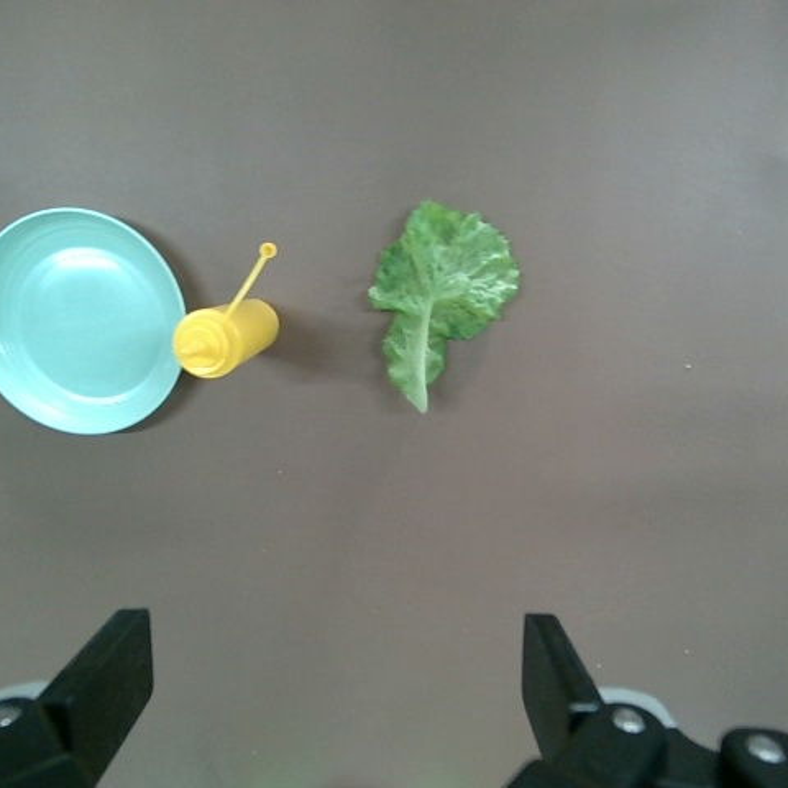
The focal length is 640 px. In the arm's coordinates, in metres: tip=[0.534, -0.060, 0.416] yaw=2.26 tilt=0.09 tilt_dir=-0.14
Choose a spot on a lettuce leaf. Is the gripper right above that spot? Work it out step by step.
Lettuce leaf: pixel (442, 294)
Where the gripper would land: (397, 387)
Offset right in the picture ≈ 0.038 m
Offset up in the picture ≈ 0.078 m
Picture right, in the arm's axes = (cos(yaw), sin(yaw)) = (cos(2.26), sin(2.26)) = (-0.636, 0.772)
Picture up, in the arm's axes = (-sin(yaw), cos(yaw)) = (-0.772, -0.636)
Move = offset right × picture right + offset up × picture up = 0.038 × (-0.636, 0.772) + 0.078 × (-0.772, -0.636) = (-0.084, -0.020) m
Goal = tip + move = (0.534, -0.060) + (-0.084, -0.020) = (0.450, -0.080) m
Distance to move = √((-0.084)² + (-0.020)²) = 0.086 m
Lined up (within 0.02 m)? 0.086 ≥ 0.02, so no
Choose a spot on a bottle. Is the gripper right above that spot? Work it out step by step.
Bottle: pixel (229, 334)
Where the gripper would land: (397, 387)
Offset right in the picture ≈ -0.109 m
Offset up in the picture ≈ 0.055 m
Picture right, in the arm's axes = (cos(yaw), sin(yaw)) = (cos(2.26), sin(2.26)) = (-0.636, 0.772)
Picture up, in the arm's axes = (-sin(yaw), cos(yaw)) = (-0.772, -0.636)
Move = offset right × picture right + offset up × picture up = -0.109 × (-0.636, 0.772) + 0.055 × (-0.772, -0.636) = (0.027, -0.119) m
Goal = tip + move = (0.534, -0.060) + (0.027, -0.119) = (0.561, -0.179) m
Distance to move = √(0.027² + (-0.119)²) = 0.122 m
Lined up (within 0.02 m)? 0.122 ≥ 0.02, so no
